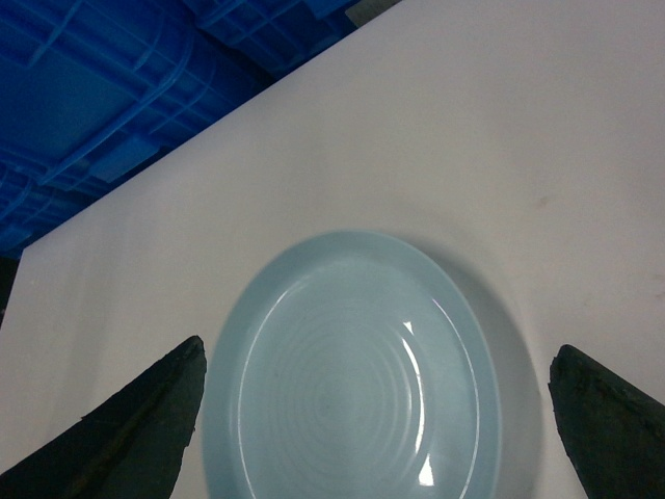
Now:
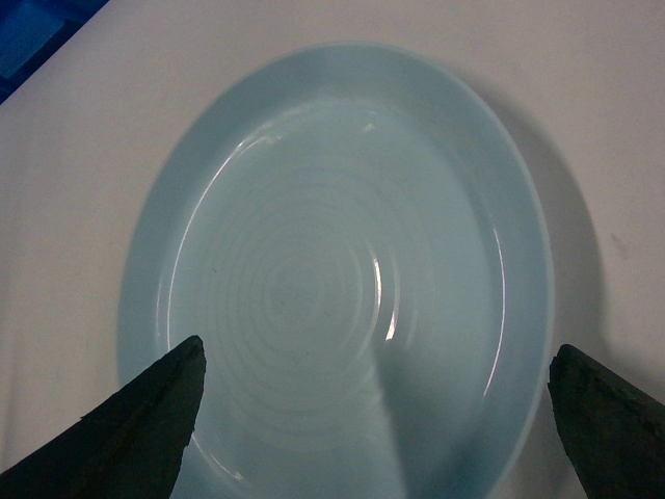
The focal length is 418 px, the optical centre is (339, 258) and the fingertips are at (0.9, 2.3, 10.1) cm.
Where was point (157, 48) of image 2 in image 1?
[232, 184]
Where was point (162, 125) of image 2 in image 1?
[234, 247]
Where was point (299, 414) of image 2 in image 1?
[338, 492]
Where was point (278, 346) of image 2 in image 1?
[324, 439]
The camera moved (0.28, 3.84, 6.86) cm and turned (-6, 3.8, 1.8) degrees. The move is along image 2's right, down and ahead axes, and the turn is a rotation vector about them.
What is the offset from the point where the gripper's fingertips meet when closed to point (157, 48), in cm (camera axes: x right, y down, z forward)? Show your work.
Same point in image 1: (232, 184)
Lens distortion: small
Corrected for the turn = (232, 184) rotated by (6, -3.8, -1.8) degrees = (196, 140)
Disparity in y = 140 − 48 = 92 px
Pixels from centre = 140 − 258 = -118 px
Depth = (focal length × move down − pixels from centre × move ahead) ÷ disparity = (418 × 3.84 − (-118) × 6.86) ÷ 92 = (1605.12 − (-809.48)) ÷ 92 = 2414.6 ÷ 92 = 26.2 cm
Right of the camera ≈ -11.6 cm
Down from the camera ≈ -13.3 cm
Offset = (right, down, depth) − fingertips = (-11.6, -13.3, 26.2) − (0.9, 2.3, 10.1) = (-12.5, -15.6, 16.1) cm
Would closing now pinch that exact spot? no
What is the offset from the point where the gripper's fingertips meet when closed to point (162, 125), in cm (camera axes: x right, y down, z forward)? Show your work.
Same point in image 1: (234, 247)
Lens distortion: small
Corrected for the turn = (234, 247) rotated by (6, -3.8, -1.8) degrees = (202, 206)
Disparity in y = 206 − 125 = 81 px
Pixels from centre = 206 − 258 = -52 px
Depth = (focal length × move down − pixels from centre × move ahead) ÷ disparity = (418 × 3.84 − (-52) × 6.86) ÷ 81 = (1605.12 − (-356.72)) ÷ 81 = 1961.84 ÷ 81 = 24.2 cm
Right of the camera = (x − centre x) × depth ÷ focal length = (162 − 339) × 24.2 ÷ 418 = -10.2 cm
Down from the camera = (y − centre y) × depth ÷ focal length = (125 − 258) × 24.2 ÷ 418 = -7.7 cm
Offset = (right, down, depth) − fingertips = (-10.2, -7.7, 24.2) − (0.9, 2.3, 10.1) = (-11.1, -10.0, 14.1) cm
Would closing now pinch that exact spot? no
